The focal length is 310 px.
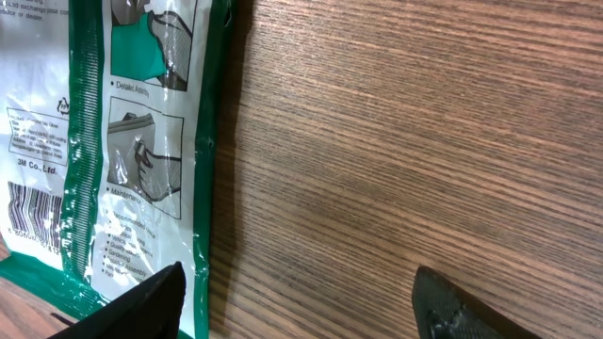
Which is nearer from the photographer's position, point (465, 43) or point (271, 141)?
point (465, 43)

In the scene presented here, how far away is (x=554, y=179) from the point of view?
8.5cm

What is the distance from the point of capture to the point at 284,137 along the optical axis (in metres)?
0.113

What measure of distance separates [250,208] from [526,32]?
106mm

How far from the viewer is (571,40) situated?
7.9 centimetres

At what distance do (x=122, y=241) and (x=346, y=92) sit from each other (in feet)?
0.396

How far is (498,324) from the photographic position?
6.0 cm

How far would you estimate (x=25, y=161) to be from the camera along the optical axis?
6.10 inches

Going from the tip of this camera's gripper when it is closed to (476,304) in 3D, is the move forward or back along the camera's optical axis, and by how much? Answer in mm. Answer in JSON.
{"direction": "back", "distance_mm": 27}

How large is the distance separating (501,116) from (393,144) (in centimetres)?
3.1

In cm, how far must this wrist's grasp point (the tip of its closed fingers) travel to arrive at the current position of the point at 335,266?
2.4

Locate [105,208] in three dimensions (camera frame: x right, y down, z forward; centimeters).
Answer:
(-8.9, 1.9, 14.1)

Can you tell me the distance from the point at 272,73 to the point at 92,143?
0.090m

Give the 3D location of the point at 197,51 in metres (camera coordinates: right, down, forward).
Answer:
(-0.036, -0.042, 0.110)

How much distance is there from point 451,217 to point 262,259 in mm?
73

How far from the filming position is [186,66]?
11.2 centimetres

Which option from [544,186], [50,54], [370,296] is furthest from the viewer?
[50,54]

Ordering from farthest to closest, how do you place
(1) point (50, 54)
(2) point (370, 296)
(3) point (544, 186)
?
(1) point (50, 54)
(2) point (370, 296)
(3) point (544, 186)

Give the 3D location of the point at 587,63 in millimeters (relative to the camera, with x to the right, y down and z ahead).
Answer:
(75, -27, 79)

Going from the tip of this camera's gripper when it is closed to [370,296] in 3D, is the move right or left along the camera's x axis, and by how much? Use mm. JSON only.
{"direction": "right", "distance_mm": 27}

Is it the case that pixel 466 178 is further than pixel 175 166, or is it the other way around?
pixel 175 166

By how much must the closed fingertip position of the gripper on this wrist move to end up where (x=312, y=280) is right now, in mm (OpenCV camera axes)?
(6, 9, 24)

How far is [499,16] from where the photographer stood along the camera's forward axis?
8.4 centimetres

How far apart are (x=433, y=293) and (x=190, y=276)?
98mm

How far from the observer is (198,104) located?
0.376 feet

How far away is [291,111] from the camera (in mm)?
110
